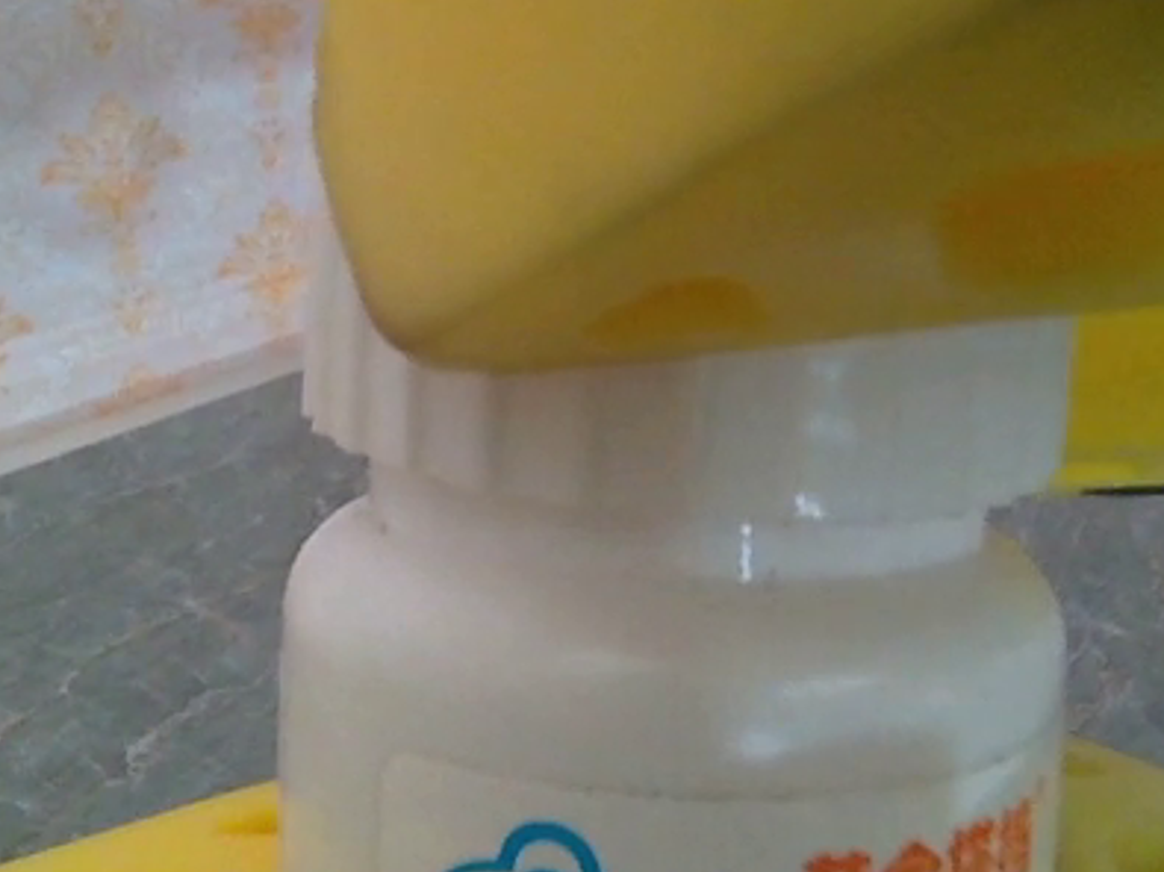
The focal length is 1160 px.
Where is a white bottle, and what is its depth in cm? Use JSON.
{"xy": [673, 667], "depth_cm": 5.2}
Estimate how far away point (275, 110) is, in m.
0.52
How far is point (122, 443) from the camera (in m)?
0.47
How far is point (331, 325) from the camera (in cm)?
6.2
